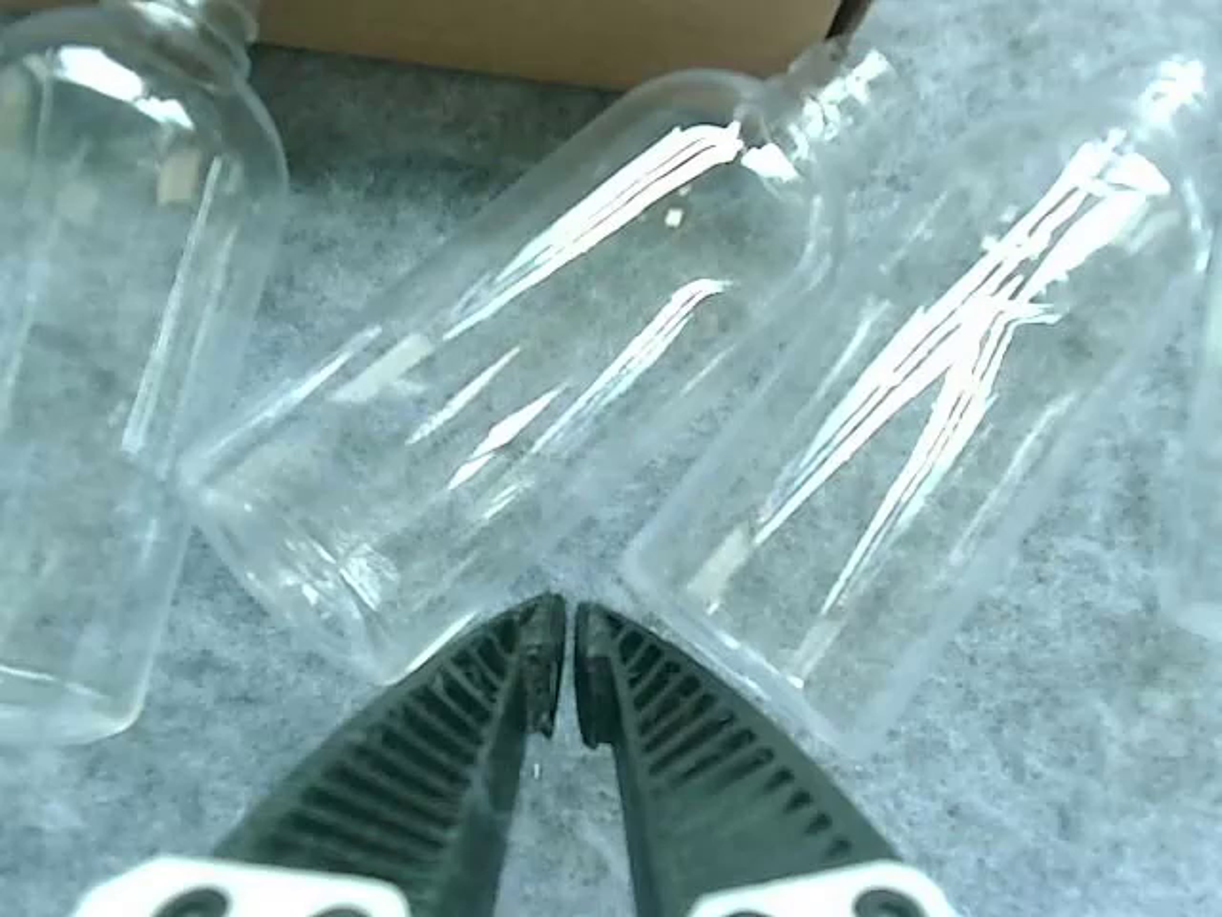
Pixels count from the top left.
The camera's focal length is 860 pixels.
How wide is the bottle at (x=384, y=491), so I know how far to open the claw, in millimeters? ~47 mm
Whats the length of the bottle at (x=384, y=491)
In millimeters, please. ~139 mm
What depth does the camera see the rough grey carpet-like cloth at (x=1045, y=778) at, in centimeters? ~13.6 cm
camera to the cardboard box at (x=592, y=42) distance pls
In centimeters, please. ~13.9 cm
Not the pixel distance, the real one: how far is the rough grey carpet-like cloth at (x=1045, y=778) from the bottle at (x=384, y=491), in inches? ~4.5 in
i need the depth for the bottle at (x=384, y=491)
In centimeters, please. ~13.9 cm
